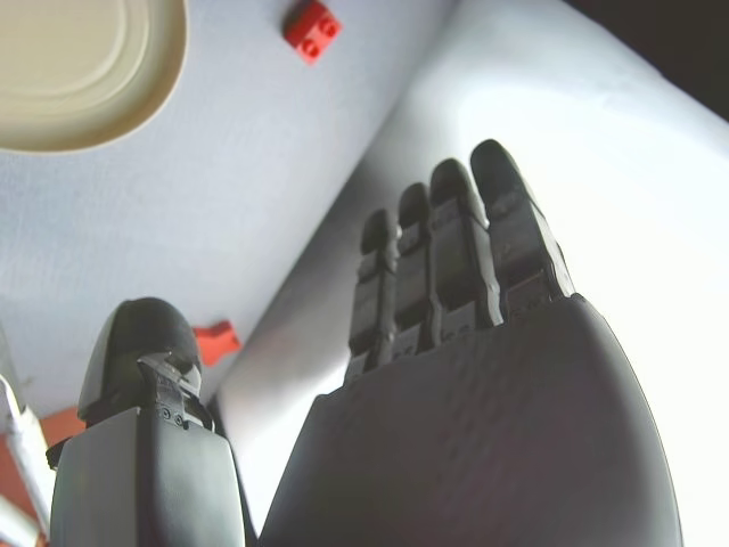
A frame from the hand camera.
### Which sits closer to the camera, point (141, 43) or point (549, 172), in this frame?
point (141, 43)

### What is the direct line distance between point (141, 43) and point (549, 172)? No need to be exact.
approx. 43 cm

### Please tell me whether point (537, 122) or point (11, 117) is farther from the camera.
point (537, 122)

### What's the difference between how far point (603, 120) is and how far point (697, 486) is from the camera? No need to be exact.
approx. 10 cm

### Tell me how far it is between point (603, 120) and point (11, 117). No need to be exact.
approx. 54 cm

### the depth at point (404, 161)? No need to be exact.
approx. 54 cm

